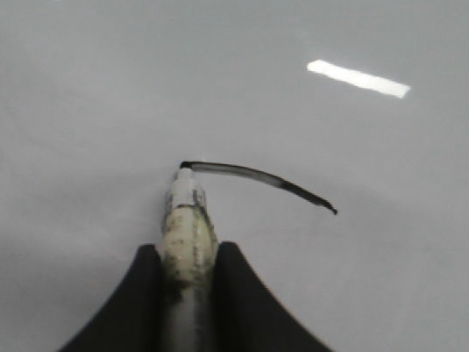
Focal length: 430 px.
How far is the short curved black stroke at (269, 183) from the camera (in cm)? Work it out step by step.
Physical size ≈ 5.9 cm
Endpoints: (189, 160), (329, 201)
Size in pixels = √((329 − 189)² + (201 − 160)²) = 146 px
Distance from the camera = focal length × physical size / size in pixels = 430 × 5.9 / 146 = 17.4 cm
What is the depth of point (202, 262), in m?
0.114
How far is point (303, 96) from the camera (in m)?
0.166
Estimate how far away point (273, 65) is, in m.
0.165
